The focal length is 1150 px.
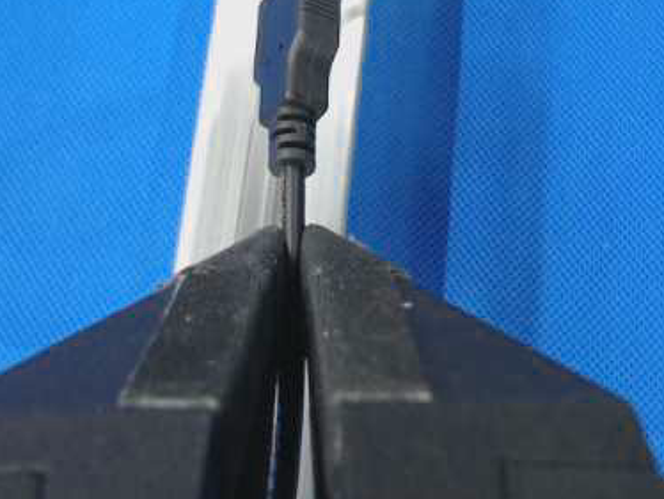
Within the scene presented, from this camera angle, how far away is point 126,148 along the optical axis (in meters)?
0.23

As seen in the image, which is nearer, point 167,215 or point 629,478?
point 629,478

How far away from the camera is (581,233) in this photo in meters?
0.23

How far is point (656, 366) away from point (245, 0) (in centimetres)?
10.4

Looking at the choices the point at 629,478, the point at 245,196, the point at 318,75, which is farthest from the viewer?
the point at 245,196

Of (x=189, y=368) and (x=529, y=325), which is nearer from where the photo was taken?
(x=189, y=368)

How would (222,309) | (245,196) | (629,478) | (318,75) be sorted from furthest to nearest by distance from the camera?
1. (245,196)
2. (318,75)
3. (222,309)
4. (629,478)

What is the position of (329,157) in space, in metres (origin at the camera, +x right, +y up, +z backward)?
(0.000, 0.016, -0.203)

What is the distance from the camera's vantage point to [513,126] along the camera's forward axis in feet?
0.78

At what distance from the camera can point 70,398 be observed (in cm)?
8.2

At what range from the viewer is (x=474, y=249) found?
0.23 m

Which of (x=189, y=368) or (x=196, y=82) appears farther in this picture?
(x=196, y=82)

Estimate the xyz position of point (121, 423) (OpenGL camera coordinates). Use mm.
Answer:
(-14, -12, -77)

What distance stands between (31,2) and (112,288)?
2.62 inches

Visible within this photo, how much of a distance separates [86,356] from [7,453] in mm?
20

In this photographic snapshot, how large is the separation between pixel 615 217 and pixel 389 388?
0.15 metres

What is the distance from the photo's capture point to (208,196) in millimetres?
202

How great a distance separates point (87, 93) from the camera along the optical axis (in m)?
0.23

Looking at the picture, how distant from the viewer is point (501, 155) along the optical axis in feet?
0.77

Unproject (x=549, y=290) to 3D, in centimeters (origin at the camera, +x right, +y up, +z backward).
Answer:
(4.2, -0.8, -22.6)

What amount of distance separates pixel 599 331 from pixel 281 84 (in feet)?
0.30

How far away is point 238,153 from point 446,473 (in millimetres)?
135

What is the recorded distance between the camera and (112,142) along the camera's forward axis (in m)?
0.23
